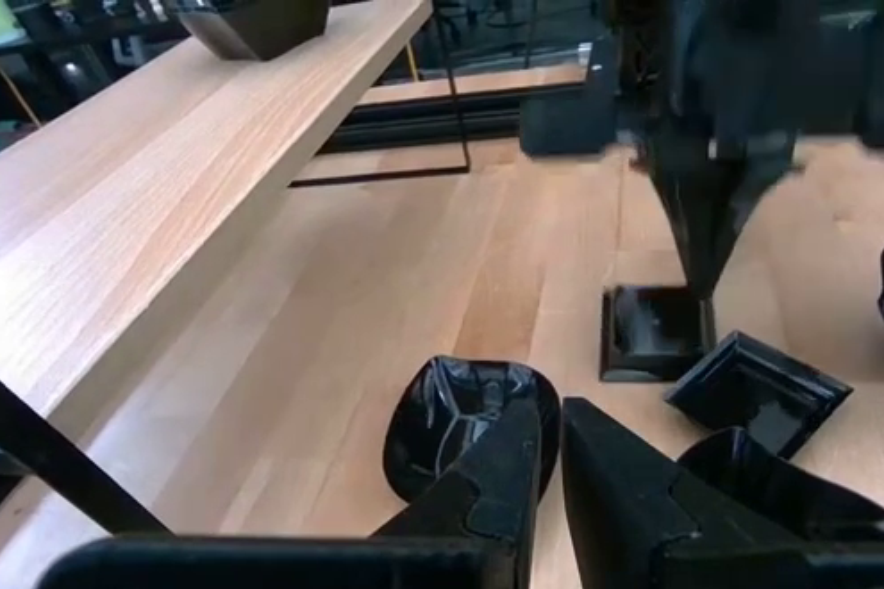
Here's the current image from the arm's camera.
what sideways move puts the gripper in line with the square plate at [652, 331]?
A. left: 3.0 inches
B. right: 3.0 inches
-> B. right: 3.0 inches
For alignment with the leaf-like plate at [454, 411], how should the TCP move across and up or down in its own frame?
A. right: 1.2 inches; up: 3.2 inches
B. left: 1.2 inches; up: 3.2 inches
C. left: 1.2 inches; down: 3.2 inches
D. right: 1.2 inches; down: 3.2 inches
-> C. left: 1.2 inches; down: 3.2 inches
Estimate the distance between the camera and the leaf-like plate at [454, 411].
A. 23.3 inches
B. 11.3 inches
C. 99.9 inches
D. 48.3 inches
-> B. 11.3 inches
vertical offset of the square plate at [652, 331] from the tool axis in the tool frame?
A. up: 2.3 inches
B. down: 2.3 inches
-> B. down: 2.3 inches
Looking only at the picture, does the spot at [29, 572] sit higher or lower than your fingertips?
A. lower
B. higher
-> A. lower
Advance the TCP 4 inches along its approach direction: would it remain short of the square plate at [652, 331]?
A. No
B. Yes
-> B. Yes
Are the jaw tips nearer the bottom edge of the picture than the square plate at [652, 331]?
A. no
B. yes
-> B. yes
